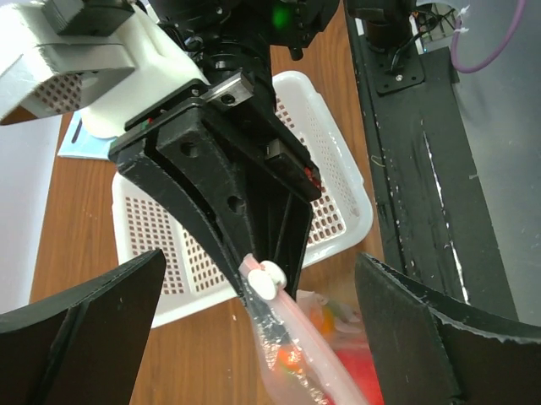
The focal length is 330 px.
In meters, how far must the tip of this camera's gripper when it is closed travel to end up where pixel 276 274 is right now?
0.01

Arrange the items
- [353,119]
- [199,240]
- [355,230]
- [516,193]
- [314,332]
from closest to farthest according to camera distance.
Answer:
[314,332]
[199,240]
[355,230]
[516,193]
[353,119]

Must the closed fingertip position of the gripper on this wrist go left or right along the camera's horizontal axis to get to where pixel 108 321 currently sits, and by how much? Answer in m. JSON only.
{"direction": "left", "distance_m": 0.042}

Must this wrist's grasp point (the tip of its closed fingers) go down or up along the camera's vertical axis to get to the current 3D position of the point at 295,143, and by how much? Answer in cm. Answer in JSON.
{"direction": "up", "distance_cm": 5.9}

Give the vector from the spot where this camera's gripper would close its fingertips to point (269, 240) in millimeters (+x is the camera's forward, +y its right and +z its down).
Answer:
(27, 5, -6)

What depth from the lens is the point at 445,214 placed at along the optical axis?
16.86 inches

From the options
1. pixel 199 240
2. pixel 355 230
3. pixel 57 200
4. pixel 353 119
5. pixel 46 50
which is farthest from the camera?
pixel 57 200

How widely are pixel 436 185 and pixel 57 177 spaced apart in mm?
782

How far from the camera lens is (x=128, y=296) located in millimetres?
112

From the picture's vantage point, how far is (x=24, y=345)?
65 mm

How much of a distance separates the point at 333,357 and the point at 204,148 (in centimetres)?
9.9

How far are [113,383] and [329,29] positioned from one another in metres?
0.63

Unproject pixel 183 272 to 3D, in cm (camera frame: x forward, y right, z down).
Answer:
(54.7, -15.5, 11.1)

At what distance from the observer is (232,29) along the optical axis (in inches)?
7.81

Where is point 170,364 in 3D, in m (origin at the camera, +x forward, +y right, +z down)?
(0.513, -0.166, 0.250)

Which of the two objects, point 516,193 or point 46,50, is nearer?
point 46,50

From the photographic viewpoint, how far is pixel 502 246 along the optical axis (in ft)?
1.29

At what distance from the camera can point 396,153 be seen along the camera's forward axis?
0.48 metres

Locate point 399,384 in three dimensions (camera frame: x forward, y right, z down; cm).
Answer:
(9.6, 3.6, 5.3)

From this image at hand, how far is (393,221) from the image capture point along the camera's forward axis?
1.492 feet

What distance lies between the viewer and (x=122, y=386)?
10.8cm

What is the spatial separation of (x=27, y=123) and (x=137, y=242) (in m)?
0.50

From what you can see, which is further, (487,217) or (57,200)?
(57,200)

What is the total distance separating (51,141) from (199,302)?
0.65m

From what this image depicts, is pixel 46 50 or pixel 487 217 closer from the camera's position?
pixel 46 50

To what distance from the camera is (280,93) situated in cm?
48.6

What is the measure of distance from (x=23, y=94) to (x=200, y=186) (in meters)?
0.07
